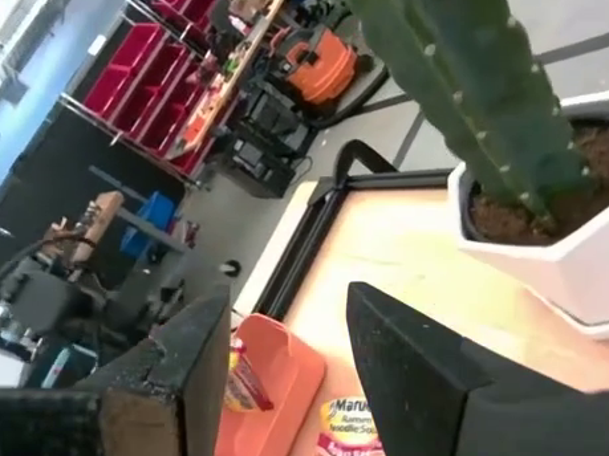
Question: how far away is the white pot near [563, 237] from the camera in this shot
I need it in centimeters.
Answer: Maybe 27.4 cm.

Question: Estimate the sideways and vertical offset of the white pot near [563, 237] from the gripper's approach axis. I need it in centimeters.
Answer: Aligning the claw with the white pot near [563, 237] in the gripper's own frame takes 19.4 cm right and 4.8 cm down.

